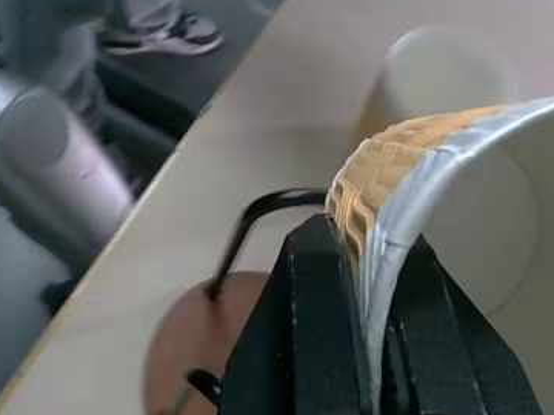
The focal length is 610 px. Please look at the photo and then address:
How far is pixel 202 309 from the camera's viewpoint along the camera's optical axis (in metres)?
0.312

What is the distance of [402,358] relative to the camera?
0.211 ft

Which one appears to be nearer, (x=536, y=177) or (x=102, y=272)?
(x=536, y=177)

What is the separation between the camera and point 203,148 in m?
0.360

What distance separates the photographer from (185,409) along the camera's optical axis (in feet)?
0.951

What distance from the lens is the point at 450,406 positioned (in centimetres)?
6.0

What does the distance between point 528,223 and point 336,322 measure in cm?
9.4

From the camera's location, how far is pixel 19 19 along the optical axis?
0.877 meters

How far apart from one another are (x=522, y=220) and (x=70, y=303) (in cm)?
23.4

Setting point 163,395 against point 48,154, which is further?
point 48,154

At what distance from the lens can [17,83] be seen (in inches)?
17.41

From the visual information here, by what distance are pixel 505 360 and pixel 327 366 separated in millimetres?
20

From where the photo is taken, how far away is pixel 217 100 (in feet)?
1.236

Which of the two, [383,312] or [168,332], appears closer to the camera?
[383,312]

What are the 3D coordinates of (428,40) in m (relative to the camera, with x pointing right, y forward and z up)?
(0.083, 0.323, 0.091)

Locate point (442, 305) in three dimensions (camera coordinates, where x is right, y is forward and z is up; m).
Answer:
(0.018, 0.068, -0.011)

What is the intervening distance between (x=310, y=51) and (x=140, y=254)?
0.184 m

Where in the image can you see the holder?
[197,380]
